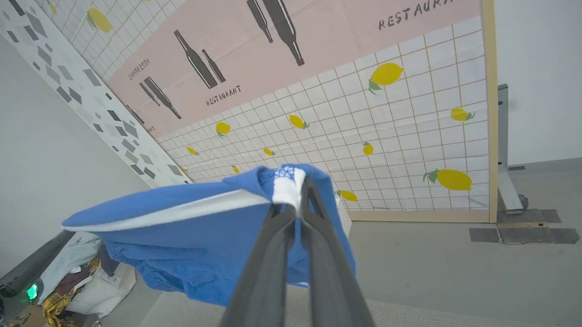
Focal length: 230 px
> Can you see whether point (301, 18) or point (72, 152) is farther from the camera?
Point (72, 152) is more distant.
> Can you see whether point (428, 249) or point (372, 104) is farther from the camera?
Point (428, 249) is more distant.
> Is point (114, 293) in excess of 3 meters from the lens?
no
